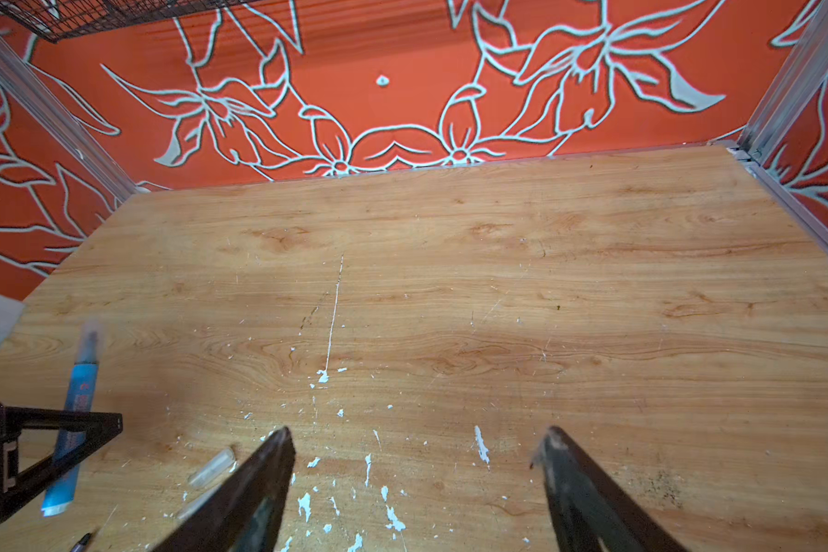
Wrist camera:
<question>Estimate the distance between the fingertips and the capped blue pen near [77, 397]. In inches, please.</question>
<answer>Approx. 12.3 inches.</answer>
